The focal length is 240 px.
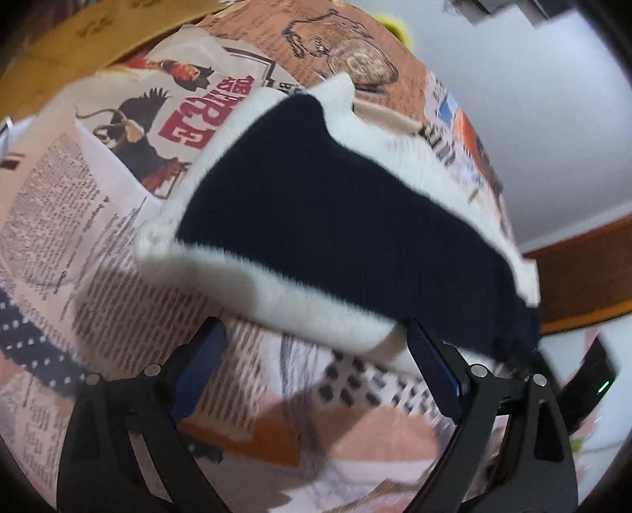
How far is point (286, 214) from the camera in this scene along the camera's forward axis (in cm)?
10.3

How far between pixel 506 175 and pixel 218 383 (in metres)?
1.898

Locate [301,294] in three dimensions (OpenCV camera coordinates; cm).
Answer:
(-0.6, 1.6, 10.0)

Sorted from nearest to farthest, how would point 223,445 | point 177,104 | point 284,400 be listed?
1. point 223,445
2. point 284,400
3. point 177,104

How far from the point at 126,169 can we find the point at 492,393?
195 millimetres

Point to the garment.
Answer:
(336, 220)

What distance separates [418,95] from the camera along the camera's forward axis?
0.377m

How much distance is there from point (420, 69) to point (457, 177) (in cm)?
35.7

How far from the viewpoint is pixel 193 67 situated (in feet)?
0.553

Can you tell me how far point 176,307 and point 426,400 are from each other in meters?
0.169

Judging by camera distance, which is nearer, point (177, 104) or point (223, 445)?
point (223, 445)

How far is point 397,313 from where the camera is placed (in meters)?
0.116

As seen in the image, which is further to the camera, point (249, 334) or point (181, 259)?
point (249, 334)

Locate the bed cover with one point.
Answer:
(98, 220)

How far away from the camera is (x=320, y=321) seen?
0.347 feet

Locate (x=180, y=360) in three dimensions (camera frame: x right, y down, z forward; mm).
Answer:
(-49, 38, 72)

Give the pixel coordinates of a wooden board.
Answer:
[79, 35]

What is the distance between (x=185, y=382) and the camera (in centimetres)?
6.6

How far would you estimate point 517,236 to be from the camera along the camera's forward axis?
1662 mm

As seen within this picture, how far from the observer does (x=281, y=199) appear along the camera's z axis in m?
0.103
